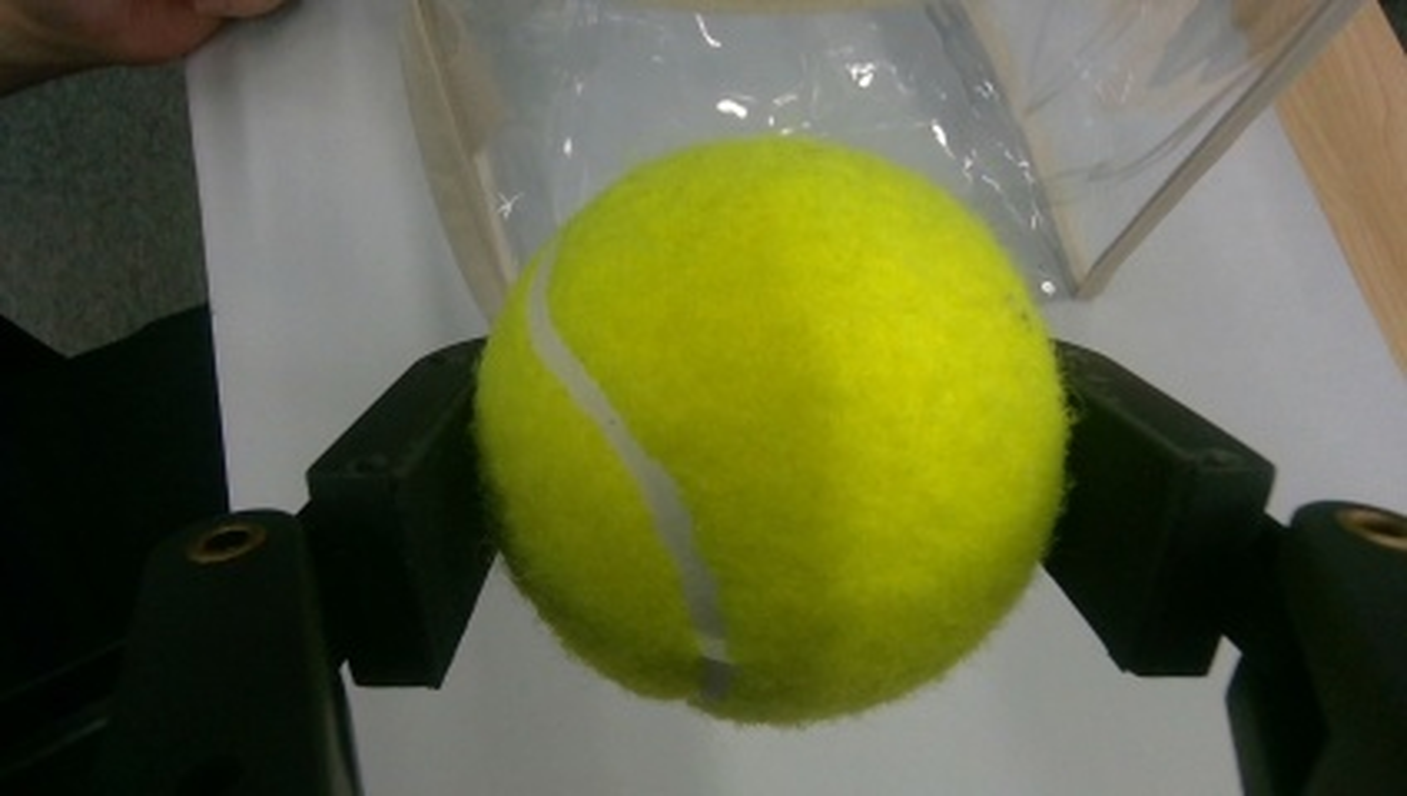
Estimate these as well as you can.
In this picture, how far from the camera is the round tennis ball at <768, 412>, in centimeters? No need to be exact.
The round tennis ball at <768, 412> sits about 7 cm away.
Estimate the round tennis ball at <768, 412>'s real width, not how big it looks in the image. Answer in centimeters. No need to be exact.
That'd be about 6 cm.
